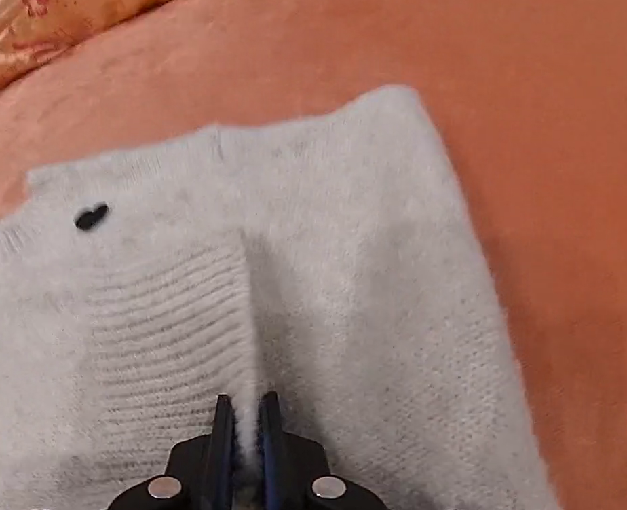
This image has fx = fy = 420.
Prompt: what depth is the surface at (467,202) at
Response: Roughly 6.1 in

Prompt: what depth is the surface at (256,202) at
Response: Roughly 6.3 in

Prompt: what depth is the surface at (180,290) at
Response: Roughly 5.5 in

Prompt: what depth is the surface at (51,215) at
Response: Roughly 7.9 in

